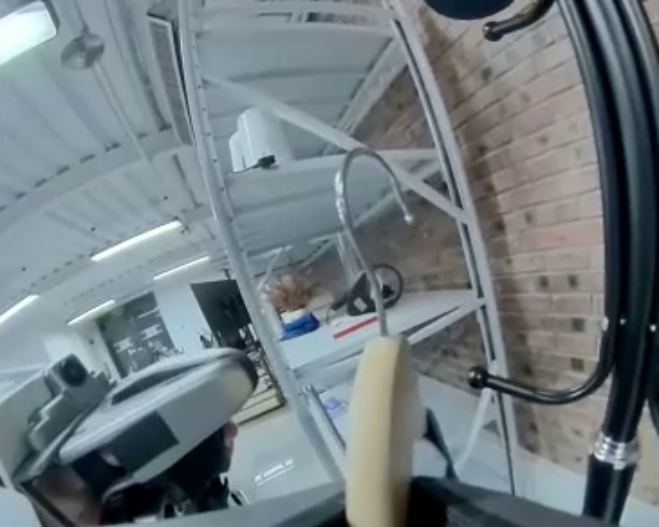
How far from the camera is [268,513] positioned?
5.8 cm

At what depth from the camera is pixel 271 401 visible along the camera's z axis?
306.8 centimetres

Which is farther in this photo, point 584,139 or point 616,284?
point 584,139

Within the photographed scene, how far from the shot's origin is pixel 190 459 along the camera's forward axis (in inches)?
5.35

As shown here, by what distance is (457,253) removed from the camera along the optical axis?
869 millimetres

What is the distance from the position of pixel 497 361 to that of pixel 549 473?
521mm

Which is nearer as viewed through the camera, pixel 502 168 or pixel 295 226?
pixel 502 168

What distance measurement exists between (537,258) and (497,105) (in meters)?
0.42

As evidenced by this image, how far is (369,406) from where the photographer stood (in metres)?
0.07

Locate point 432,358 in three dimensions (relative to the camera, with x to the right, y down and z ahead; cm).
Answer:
(47.6, 43.7, 116.2)

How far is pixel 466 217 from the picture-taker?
678 millimetres

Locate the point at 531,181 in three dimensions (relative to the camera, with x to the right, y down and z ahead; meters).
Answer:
(0.479, -0.235, 0.573)

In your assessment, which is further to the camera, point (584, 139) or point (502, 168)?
point (502, 168)

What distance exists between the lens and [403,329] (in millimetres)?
623

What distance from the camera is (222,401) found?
4.73 inches

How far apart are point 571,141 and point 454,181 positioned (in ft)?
1.01

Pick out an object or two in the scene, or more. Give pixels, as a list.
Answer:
- metal hook (342, 203)

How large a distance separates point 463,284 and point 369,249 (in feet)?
2.15
